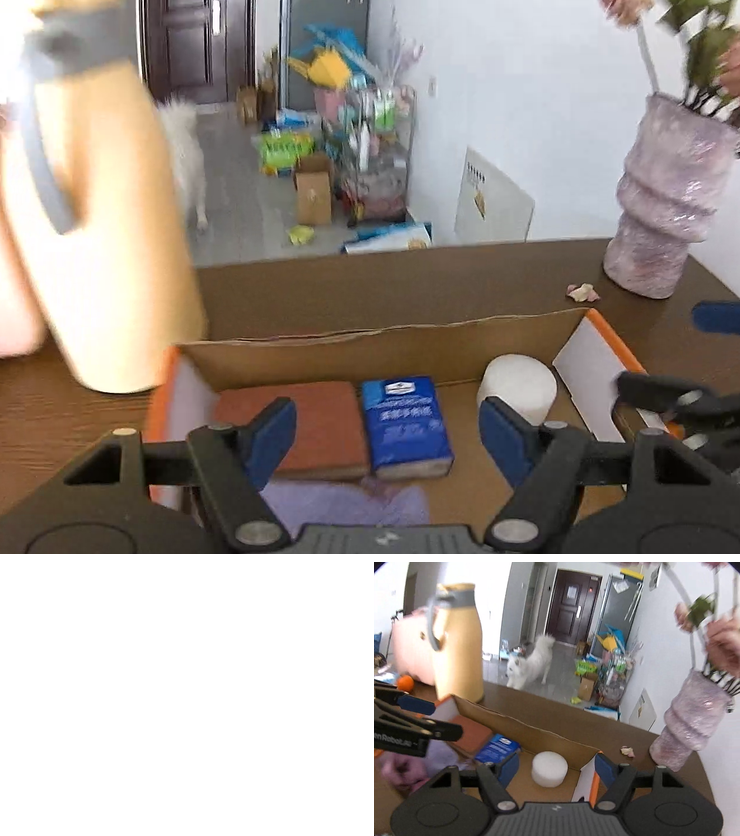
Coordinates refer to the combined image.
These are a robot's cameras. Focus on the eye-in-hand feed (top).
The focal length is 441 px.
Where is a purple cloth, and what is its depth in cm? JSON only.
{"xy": [350, 503], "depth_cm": 22.5}
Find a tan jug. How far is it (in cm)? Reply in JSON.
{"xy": [111, 221], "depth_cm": 23.9}
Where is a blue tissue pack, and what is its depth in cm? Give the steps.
Position in the image: (407, 427)
Endpoints: (366, 434), (444, 421)
Size in the image = √((444 − 366)² + (434 − 421)²) = 79 px
Real size ≈ 5.4 cm
Depth = focal length × real size ÷ size in the image = 441 × 5.4 ÷ 79 = 30.1 cm
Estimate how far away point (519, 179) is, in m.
1.147
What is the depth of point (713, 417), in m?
0.115
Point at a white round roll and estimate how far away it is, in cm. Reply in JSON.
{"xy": [519, 388], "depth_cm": 31.5}
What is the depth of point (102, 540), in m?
0.049
